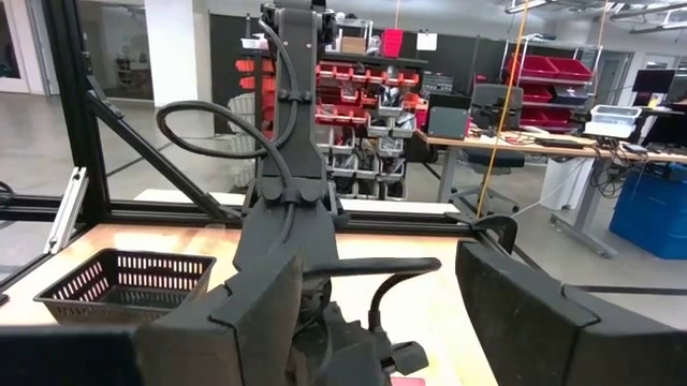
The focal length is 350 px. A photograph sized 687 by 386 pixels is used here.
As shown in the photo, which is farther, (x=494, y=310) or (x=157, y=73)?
(x=157, y=73)

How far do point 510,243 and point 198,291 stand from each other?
0.581m

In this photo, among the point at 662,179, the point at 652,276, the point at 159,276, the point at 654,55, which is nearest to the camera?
the point at 159,276

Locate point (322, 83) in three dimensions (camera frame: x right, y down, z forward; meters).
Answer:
(-0.145, -0.707, 2.178)

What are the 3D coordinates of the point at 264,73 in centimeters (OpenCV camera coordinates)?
(-56.2, -84.7, 239.5)

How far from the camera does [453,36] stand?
14.152 ft

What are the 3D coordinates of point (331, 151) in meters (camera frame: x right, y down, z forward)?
(-0.093, -0.280, 2.224)

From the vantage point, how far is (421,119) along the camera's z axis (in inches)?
89.34

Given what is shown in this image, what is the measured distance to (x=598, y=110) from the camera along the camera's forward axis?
90.20 inches

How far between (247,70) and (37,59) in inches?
166.72

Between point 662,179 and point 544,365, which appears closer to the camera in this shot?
point 544,365

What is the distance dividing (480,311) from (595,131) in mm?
2808

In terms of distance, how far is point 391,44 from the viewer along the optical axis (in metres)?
2.128

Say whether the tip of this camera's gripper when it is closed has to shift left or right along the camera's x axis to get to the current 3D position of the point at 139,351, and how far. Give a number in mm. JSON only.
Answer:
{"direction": "left", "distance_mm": 32}

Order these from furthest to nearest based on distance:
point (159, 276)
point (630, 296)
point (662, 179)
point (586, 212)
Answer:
point (586, 212)
point (662, 179)
point (630, 296)
point (159, 276)

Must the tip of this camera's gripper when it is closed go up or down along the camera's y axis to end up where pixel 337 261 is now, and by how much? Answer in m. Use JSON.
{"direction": "down", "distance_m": 0.021}

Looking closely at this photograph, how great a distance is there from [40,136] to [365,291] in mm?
4509

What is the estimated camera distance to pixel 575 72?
3862 millimetres

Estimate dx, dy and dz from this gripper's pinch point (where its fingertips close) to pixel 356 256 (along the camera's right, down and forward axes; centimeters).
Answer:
(0.9, 8.6, 48.2)

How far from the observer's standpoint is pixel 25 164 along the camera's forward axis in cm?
280.3

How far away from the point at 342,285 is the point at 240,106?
92.44 inches

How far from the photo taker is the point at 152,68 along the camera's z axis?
187.59 inches

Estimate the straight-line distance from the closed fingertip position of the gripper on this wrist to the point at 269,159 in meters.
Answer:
0.162

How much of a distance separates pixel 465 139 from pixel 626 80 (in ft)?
12.591

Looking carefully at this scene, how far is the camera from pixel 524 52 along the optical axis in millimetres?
3953

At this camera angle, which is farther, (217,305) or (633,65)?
(633,65)

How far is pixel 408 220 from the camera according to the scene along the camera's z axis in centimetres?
71.0
